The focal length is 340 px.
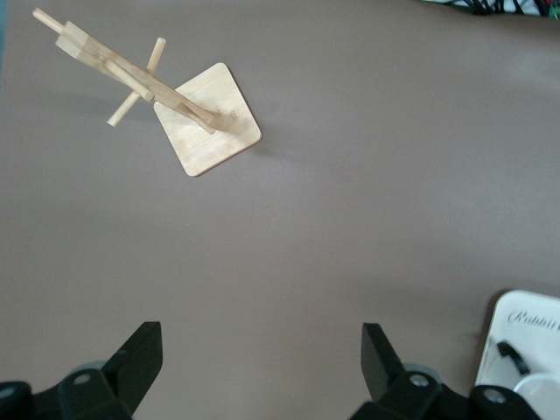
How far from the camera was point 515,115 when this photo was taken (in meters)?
0.561

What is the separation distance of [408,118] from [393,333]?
15.06 inches

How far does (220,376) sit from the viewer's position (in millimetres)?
660

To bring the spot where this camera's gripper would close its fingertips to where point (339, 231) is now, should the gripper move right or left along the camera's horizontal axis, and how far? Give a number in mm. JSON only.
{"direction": "right", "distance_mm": 113}

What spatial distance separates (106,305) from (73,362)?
0.148 m

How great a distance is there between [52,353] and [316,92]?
2.485 ft

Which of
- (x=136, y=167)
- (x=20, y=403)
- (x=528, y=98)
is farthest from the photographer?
(x=136, y=167)

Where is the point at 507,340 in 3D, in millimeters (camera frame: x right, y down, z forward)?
(387, 219, 578)

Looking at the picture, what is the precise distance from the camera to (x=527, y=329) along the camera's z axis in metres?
0.573

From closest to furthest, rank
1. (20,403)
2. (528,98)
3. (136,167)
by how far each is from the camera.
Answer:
(20,403), (528,98), (136,167)

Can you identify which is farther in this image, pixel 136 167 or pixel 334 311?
pixel 136 167

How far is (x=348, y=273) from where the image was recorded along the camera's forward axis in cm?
61.4

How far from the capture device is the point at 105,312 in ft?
2.257

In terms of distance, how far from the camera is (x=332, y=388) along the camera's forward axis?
0.629 m

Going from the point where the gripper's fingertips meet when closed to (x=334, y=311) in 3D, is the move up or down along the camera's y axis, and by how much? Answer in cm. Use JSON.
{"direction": "down", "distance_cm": 11.8}

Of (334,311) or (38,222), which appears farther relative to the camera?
(38,222)

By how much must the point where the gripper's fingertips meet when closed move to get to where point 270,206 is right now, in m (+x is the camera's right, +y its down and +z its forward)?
(-0.012, -0.076, 0.464)

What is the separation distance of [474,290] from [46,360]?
2.830 feet

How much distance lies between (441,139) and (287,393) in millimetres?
542

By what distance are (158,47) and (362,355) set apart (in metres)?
0.394

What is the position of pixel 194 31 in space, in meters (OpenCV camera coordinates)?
(-0.165, -0.341, 0.632)

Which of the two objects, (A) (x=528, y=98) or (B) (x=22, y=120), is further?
(B) (x=22, y=120)

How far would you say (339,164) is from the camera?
607 mm

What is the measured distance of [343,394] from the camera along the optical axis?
2.055 feet

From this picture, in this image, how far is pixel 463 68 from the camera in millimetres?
568

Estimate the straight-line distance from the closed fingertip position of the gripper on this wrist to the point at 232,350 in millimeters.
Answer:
536

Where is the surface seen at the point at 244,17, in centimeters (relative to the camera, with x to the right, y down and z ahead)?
(-7.0, -35.9, 61.7)
